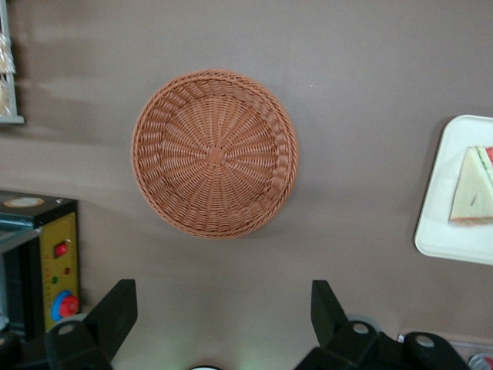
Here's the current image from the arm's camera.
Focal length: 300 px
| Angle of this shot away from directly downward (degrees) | 13 |
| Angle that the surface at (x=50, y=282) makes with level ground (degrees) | 90 |
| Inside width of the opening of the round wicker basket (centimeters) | 27.6 |
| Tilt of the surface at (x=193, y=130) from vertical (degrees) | 89 |
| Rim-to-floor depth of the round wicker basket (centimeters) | 4.4 |
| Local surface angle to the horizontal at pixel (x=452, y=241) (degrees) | 1 |
